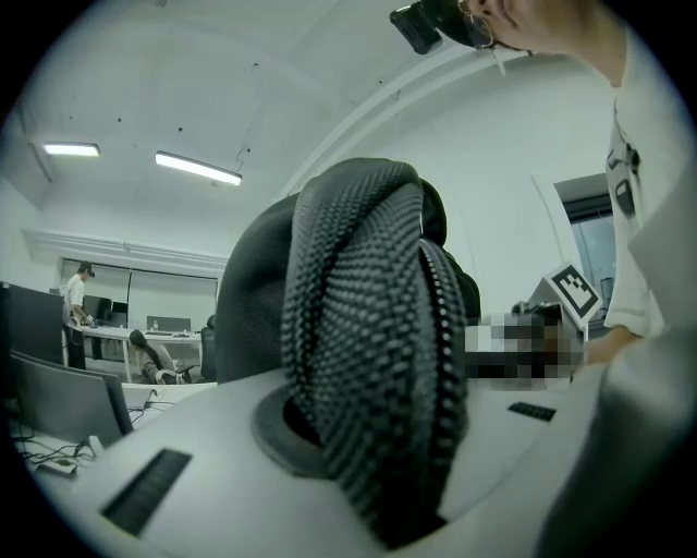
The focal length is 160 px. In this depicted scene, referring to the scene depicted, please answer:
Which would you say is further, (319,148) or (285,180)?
(285,180)

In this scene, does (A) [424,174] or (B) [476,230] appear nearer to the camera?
(B) [476,230]

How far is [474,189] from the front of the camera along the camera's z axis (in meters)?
0.822

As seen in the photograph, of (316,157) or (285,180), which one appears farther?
(285,180)

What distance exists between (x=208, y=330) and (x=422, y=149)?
111.38 inches

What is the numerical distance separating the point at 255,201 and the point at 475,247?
3293 mm

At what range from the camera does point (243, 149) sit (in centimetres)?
171.0

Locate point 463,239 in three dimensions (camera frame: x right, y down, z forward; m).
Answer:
(0.682, -0.232, 0.868)

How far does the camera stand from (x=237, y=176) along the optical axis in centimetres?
161.6

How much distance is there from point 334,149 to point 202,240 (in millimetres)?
2510

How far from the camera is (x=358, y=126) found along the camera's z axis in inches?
49.35

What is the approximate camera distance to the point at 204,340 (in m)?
1.432

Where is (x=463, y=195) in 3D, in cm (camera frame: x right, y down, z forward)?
(72.6, -52.7, 87.2)

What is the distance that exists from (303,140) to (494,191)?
7.421ft

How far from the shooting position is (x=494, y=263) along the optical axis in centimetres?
73.2

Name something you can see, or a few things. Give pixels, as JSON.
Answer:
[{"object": "padded mesh shoulder strap", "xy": [359, 328]}]

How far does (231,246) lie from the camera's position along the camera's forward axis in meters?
2.501

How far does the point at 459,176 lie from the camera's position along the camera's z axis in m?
0.891
